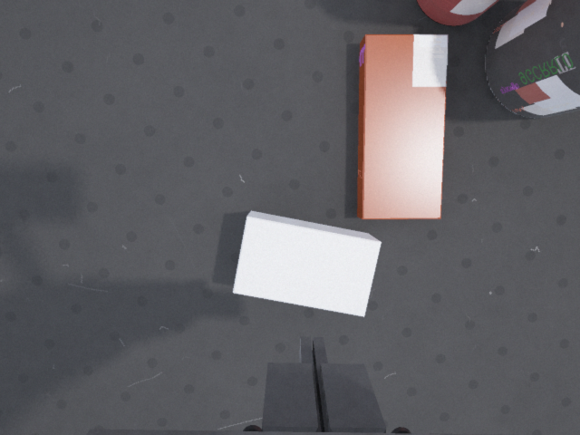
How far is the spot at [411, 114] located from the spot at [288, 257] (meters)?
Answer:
approx. 0.117 metres
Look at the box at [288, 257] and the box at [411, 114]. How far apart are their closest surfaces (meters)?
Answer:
approx. 0.010 metres
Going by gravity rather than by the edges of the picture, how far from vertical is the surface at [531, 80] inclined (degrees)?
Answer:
approx. 0°
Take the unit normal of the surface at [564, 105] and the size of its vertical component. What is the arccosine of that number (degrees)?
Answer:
approx. 90°
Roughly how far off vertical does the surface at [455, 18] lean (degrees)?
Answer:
approx. 0°
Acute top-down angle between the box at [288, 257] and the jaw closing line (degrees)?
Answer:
approx. 10°
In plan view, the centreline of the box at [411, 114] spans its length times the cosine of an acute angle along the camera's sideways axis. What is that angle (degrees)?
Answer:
approx. 90°
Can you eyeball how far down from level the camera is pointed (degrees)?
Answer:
approx. 83°
